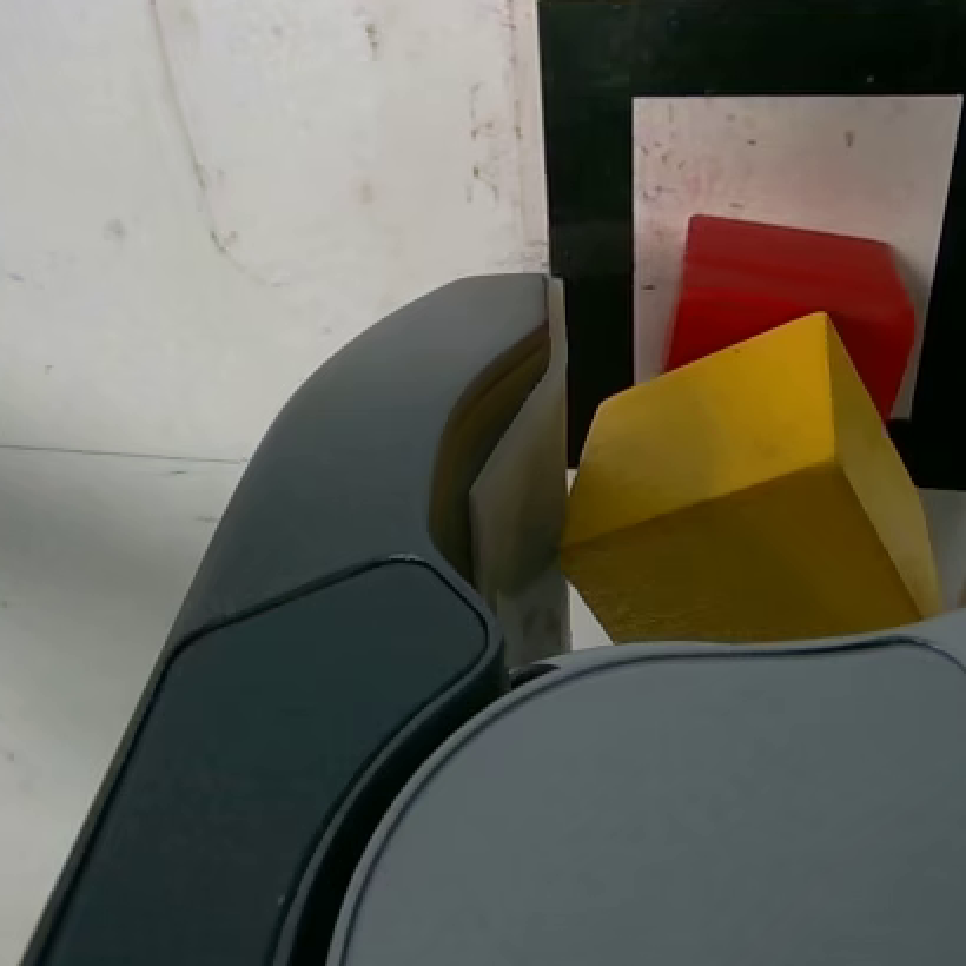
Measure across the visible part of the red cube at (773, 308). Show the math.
Real size ≈ 4.0 cm
Edges: (680, 290), (914, 337)
Apparent size = √((914 − 680)² + (337 − 290)²) = 239 px
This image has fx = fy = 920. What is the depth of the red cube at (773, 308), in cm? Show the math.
Distance = focal length × real size / apparent size = 920 × 4.0 / 239 = 15.4 cm
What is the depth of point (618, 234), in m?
0.192
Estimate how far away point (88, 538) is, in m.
0.267
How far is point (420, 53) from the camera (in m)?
0.180
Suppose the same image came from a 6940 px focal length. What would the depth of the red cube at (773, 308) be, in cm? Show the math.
Distance = focal length × real size / apparent size = 6940 × 4.0 / 239 = 116.2 cm
